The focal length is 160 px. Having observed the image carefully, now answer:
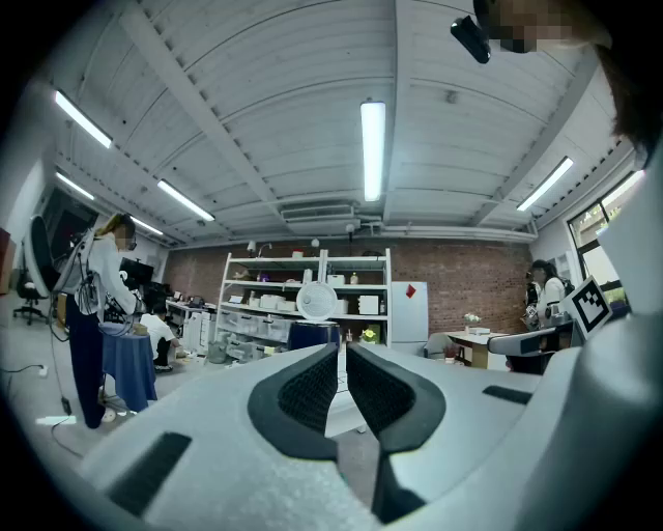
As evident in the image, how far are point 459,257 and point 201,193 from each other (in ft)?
16.52

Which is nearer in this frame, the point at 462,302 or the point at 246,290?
the point at 462,302

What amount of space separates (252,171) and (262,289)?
2118mm

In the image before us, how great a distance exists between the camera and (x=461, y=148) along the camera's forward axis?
130.1 cm

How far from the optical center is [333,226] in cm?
275.9

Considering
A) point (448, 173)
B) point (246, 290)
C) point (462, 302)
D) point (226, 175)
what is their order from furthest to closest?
point (246, 290) > point (462, 302) > point (226, 175) > point (448, 173)

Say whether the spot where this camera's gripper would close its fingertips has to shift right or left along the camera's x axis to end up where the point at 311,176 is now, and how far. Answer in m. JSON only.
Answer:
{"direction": "left", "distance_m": 0.373}

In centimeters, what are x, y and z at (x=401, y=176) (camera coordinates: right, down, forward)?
(89.8, -123.6, 192.7)

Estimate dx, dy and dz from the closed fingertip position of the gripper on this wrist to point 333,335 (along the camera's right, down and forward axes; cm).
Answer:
(-2.7, 29.9, 64.0)

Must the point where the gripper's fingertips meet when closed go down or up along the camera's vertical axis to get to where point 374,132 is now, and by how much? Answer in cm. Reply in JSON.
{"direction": "up", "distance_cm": 118.0}

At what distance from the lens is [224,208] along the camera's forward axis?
273.1cm

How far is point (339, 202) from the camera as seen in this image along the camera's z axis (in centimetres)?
253.3

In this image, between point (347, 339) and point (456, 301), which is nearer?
point (347, 339)

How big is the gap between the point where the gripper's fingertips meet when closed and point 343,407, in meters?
0.47

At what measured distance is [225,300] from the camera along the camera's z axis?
3044 millimetres

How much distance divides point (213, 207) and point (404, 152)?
354.6cm

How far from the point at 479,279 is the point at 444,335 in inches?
61.71

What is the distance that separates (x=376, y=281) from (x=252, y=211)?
2798 millimetres

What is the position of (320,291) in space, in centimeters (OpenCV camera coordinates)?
(-10.8, 17.7, 103.0)

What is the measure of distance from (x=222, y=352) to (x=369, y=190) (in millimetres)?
3206

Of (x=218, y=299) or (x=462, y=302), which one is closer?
(x=462, y=302)

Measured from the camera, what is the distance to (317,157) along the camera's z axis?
1.73 metres

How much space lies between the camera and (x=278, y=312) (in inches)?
86.85

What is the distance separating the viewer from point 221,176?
192.9cm

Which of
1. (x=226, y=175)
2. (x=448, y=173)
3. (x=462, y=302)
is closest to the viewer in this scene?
(x=448, y=173)

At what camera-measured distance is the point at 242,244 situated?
354.0cm

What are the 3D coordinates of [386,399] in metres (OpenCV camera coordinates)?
(0.027, 0.073, 0.068)
